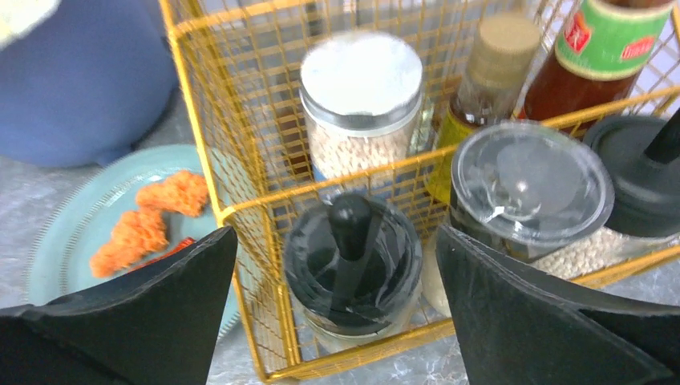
Input: In a 1x2 grid whose cells are indexed by decreasing x, which cell contains the black knobbed lid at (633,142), column 0 or column 1?
Output: column 0
Input: Is the black knobbed lid closest to the left or right edge of the photo?
Output: right
Input: If I slice the image with a vertical cut through the gripper, which piece, right or left, would contain the sauce bottle at (598,58)?
Output: right
